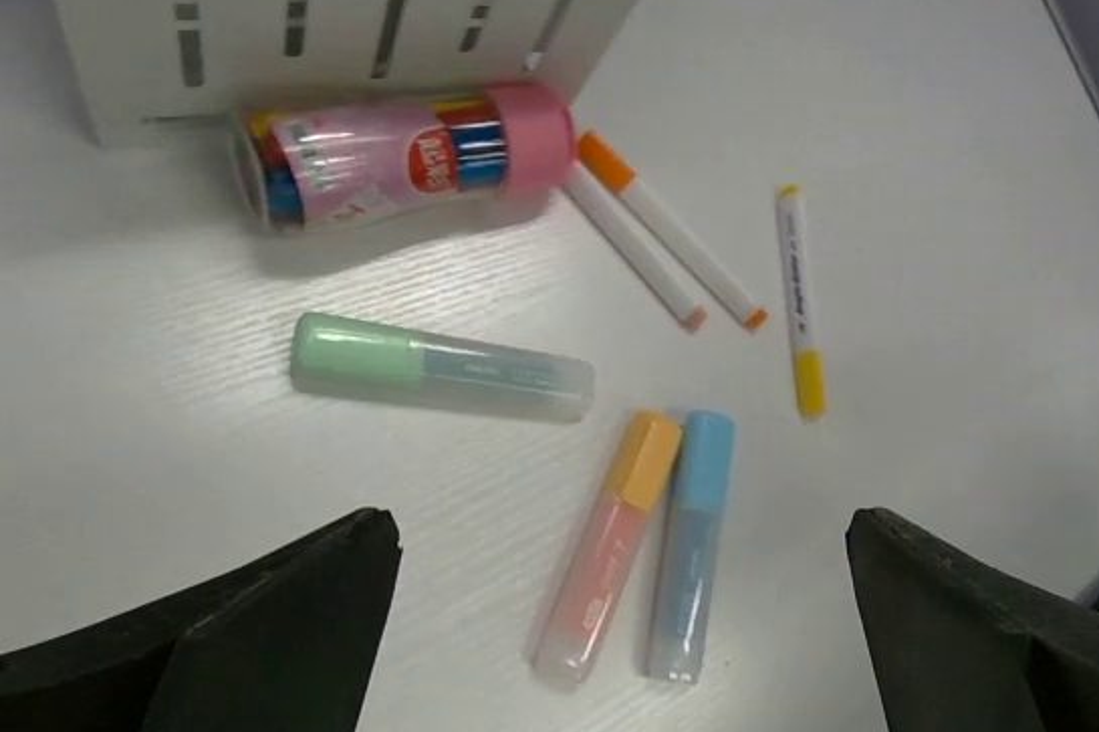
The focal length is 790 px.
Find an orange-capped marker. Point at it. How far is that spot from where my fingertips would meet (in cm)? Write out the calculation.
Where the fingertips would meet: pixel (619, 523), depth ≈ 14.9 cm
Orange-capped marker: pixel (609, 543), depth ≈ 32.3 cm
Ahead = object depth - fingertip depth = 32.3 - 14.9 = 17.4 cm
Right of the fingertips ≈ -1.1 cm
Down from the fingertips ≈ 2.7 cm
Straight-line distance = √(ahead² + right² + down²) = √(17.4² + (-1.1)² + 2.7²) = 17.6 cm
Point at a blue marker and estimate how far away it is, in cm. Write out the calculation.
Pixel: (692, 543)
Edges: (670, 679), (710, 412)
Size in pixels = √((710 - 670)² + (679 - 412)²) = 270 px
True size ≈ 11.6 cm
Depth = focal length · true size / size in pixels = 790 · 11.6 / 270 = 33.9 cm
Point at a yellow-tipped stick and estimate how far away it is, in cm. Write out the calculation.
Pixel: (799, 299)
Edges: (785, 187), (814, 419)
Size in pixels = √((814 - 785)² + (419 - 187)²) = 234 px
True size ≈ 12.5 cm
Depth = focal length · true size / size in pixels = 790 · 12.5 / 234 = 42.2 cm
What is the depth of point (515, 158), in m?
0.311
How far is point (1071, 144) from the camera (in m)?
0.553
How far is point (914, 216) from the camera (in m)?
0.463
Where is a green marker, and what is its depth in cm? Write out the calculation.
Pixel: (440, 366)
Edges: (291, 350), (593, 387)
Size in pixels = √((593 - 291)² + (387 - 350)²) = 304 px
True size ≈ 11.8 cm
Depth = focal length · true size / size in pixels = 790 · 11.8 / 304 = 30.7 cm
